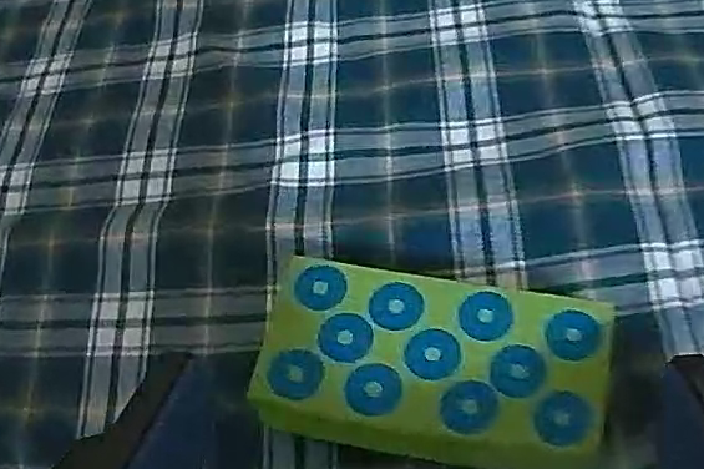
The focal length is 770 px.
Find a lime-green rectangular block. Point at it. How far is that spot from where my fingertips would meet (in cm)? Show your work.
Where the fingertips would meet: pixel (422, 355), depth ≈ 13.1 cm
Lime-green rectangular block: pixel (470, 374), depth ≈ 12.6 cm
Ahead = object depth − fingertip depth = 12.6 − 13.1 = -0.5 cm
Right of the fingertips ≈ 0.8 cm
Down from the fingertips ≈ 0.2 cm
Distance = √(ahead² + right² + down²) = √((-0.5)² + 0.8² + 0.2²) = 1.0 cm
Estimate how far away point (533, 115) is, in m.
0.18
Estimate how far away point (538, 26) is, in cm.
19.7
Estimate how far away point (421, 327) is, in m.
0.13
